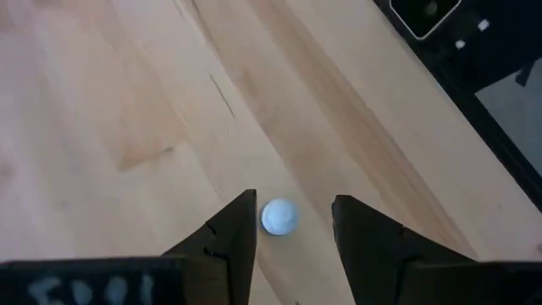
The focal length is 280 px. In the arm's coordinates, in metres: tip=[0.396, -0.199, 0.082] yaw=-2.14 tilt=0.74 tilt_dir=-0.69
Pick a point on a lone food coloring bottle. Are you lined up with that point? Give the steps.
Lone food coloring bottle: pixel (278, 217)
Where the gripper would land, going straight down: (290, 212)
Error right in the picture ≈ -0.006 m
Error up in the picture ≈ -0.002 m
Picture right, in the arm's axes = (cos(yaw), sin(yaw)) = (cos(-2.14), sin(-2.14)) = (-0.539, -0.842)
Picture up, in the arm's axes = (-sin(yaw), cos(yaw)) = (0.842, -0.539)
Move = error right × picture right + error up × picture up = -0.006 × (-0.539, -0.842) + (-0.002) × (0.842, -0.539) = (0.002, 0.006) m
Target = tip + move = (0.396, -0.199) + (0.002, 0.006) = (0.398, -0.193) m
Distance to move = √(0.002² + 0.006²) = 0.006 m
Lined up (within 0.02 m)? 0.006 < 0.02, so yes
